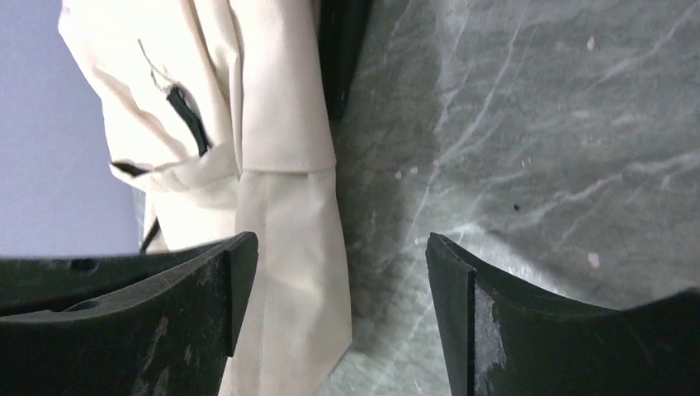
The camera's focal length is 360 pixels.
[INFO] more distant of the spot at pixel [495, 134] / the spot at pixel [234, 67]: The spot at pixel [234, 67]
[INFO] the spot at pixel [400, 323] depth value: 203mm
[INFO] depth diff the spot at pixel [465, 126] - the spot at pixel [506, 311]: 84mm
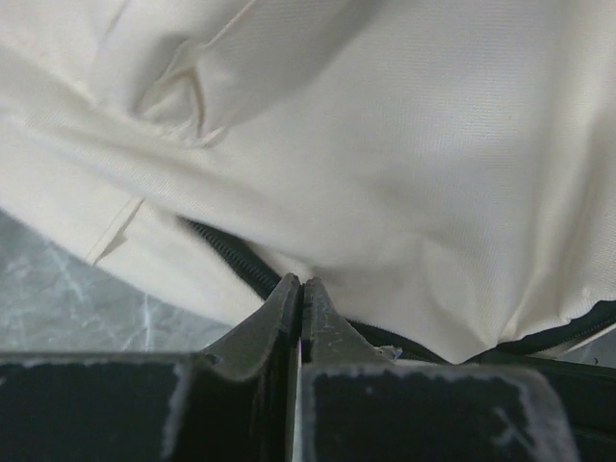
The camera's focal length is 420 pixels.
[INFO] more distant of the spot at pixel [374, 236] / the spot at pixel [268, 331]: The spot at pixel [374, 236]
[INFO] the spot at pixel [93, 376] depth value: 33mm
[INFO] depth diff the spot at pixel [151, 255] - the spot at pixel [428, 42]: 36mm
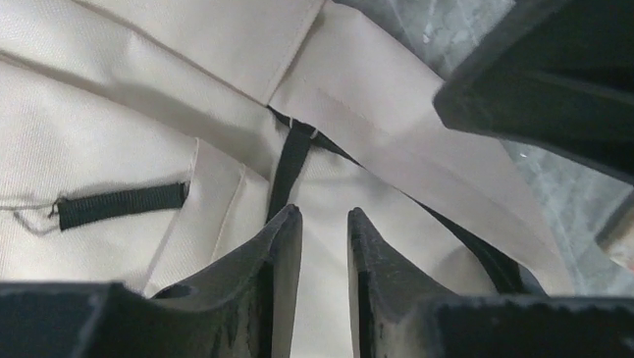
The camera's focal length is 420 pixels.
[INFO] the spot at pixel [32, 194] depth value: 162mm
[INFO] depth diff the spot at pixel [342, 185] - the spot at pixel [117, 37]: 28mm
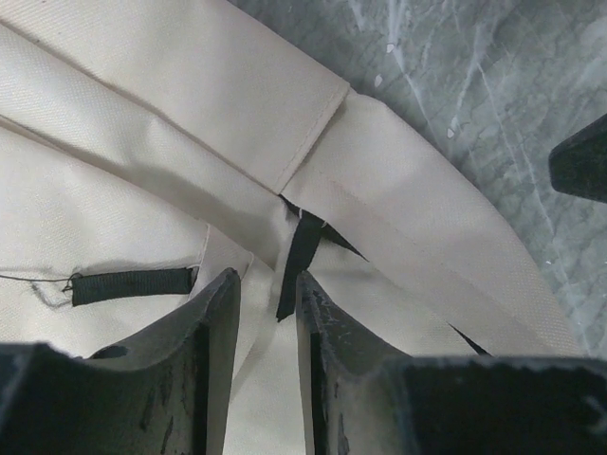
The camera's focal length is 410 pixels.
[INFO] the spot at pixel [398, 301] depth value: 172mm
